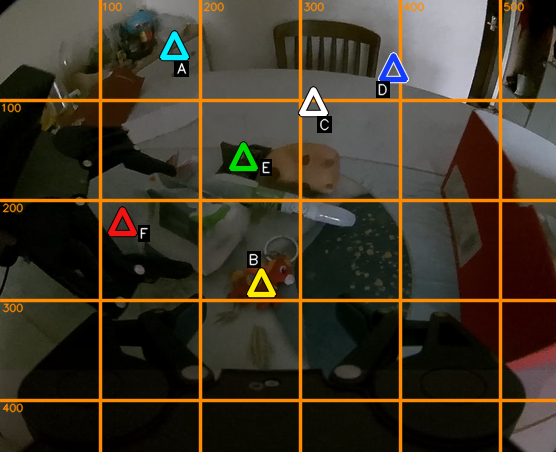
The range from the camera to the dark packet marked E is 25.0 cm.
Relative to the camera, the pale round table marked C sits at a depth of 36.9 cm.
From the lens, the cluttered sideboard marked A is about 74.4 cm away.
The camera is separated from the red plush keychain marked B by 19.1 cm.
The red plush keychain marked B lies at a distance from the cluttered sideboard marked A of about 102.0 cm.
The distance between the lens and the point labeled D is 87.7 cm.
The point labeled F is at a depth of 25.9 cm.
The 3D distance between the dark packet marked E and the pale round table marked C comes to 20.2 cm.
